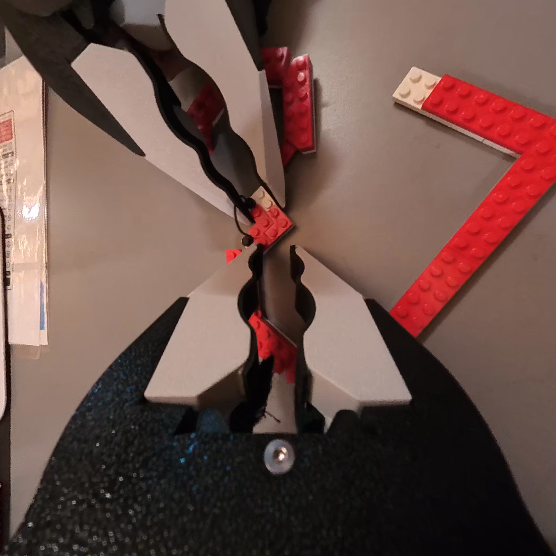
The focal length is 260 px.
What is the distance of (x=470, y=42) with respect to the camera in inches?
4.94

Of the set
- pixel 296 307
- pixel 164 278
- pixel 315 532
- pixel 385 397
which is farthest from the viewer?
pixel 164 278

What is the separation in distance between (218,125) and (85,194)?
0.447 feet

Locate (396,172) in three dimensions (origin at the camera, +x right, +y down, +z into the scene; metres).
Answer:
(0.062, -0.055, 0.136)

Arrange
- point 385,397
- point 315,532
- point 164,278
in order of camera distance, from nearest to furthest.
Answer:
1. point 315,532
2. point 385,397
3. point 164,278

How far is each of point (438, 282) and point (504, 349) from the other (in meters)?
0.040

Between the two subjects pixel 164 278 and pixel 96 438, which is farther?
pixel 164 278

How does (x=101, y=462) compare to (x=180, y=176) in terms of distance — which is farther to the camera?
(x=180, y=176)

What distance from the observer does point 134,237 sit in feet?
0.660

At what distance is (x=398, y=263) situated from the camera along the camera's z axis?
135mm

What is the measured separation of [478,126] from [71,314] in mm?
306

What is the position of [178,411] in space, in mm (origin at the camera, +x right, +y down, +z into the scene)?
(-23, 31, 61)

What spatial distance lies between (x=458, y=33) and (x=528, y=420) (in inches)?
7.21

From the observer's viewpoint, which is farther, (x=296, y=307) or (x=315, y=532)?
(x=296, y=307)

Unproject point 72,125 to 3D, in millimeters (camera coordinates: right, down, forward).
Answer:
(-184, -137, 231)

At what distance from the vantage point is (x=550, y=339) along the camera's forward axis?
4.47 inches

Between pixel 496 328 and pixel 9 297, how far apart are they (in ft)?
1.277

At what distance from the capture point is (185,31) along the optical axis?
10.1cm

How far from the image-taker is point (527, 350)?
0.116 meters

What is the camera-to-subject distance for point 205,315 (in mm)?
88

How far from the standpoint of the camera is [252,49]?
0.105 m

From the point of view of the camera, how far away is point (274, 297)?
0.159 metres

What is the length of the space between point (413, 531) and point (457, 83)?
0.543 ft
